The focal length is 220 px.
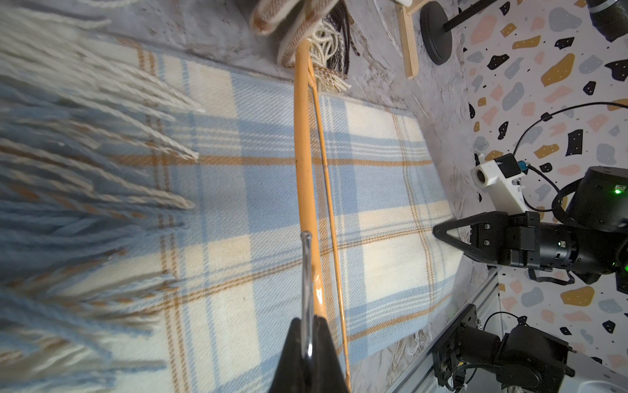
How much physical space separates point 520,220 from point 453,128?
0.943 feet

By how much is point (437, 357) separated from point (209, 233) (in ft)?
1.444

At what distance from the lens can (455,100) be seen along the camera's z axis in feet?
1.690

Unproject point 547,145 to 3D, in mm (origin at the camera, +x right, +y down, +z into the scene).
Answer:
(570, -133, 530)

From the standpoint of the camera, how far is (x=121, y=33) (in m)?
0.151

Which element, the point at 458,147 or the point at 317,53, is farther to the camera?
the point at 458,147

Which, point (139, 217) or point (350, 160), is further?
point (350, 160)

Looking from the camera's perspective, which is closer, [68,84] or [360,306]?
[68,84]

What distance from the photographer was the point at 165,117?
159mm

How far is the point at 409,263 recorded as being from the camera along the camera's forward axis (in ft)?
1.002

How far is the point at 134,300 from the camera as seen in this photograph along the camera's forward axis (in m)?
0.137

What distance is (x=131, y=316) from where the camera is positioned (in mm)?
136

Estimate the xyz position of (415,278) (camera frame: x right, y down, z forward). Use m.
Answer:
(0.148, 0.097, 0.309)

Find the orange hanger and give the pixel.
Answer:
(303, 153)

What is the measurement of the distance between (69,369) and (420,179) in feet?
1.335

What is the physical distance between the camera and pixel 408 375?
346mm

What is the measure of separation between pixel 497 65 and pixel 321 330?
2.600 feet

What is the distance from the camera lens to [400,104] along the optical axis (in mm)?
365
